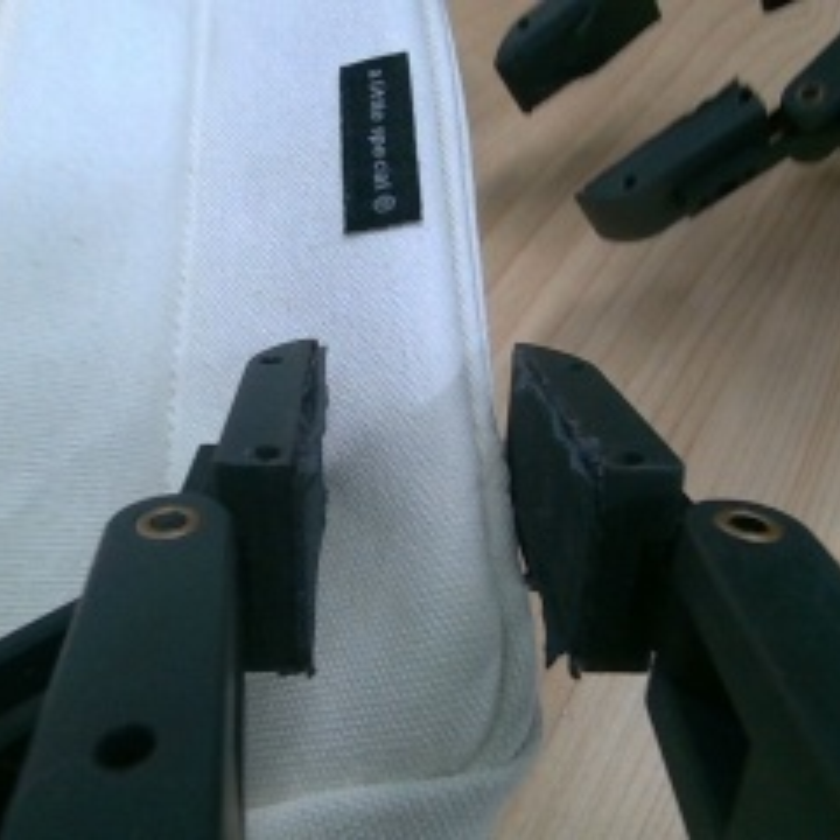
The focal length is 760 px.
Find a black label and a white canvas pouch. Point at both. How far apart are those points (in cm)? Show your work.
Black label: at (379, 152), depth ≈ 15.8 cm
White canvas pouch: at (124, 250), depth ≈ 16.5 cm
Difference in the image plane ≈ 5.9 cm
Depth difference = 16.5 - 15.8 = 0.7 cm
Total distance = sqrt(difference in the image plane^2 + depth difference^2) = sqrt(5.9^2 + 0.7^2) = 5.9 cm
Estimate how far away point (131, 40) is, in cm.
19.0
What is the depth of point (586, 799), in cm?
14.4
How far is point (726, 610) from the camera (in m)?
0.063
